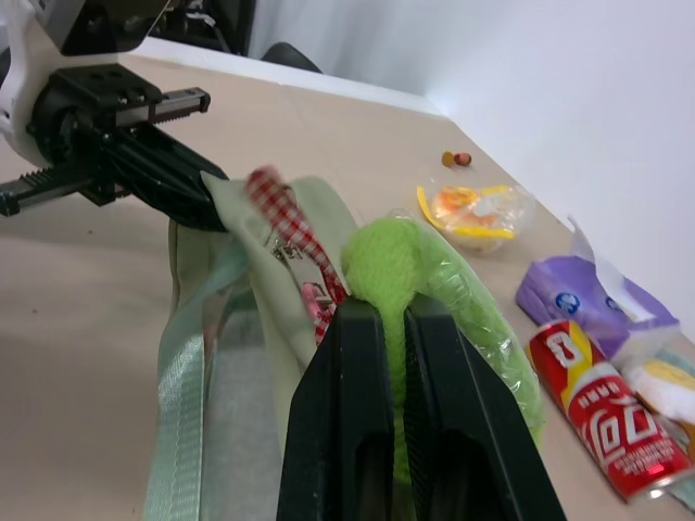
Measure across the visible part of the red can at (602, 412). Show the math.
True size ~ 5.3 cm
Edge pixels: (578, 433), (630, 390)
Apparent size = sqrt((630 - 578)**2 + (433 - 390)**2) = 67 px
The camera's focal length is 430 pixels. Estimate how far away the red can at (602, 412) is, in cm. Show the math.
Depth = focal length * true size / apparent size = 430 * 5.3 / 67 = 34.0 cm
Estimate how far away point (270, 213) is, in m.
0.179
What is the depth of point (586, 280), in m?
0.427
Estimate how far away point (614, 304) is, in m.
0.398
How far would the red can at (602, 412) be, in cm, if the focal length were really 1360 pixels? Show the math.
Depth = focal length * true size / apparent size = 1360 * 5.3 / 67 = 107.6 cm
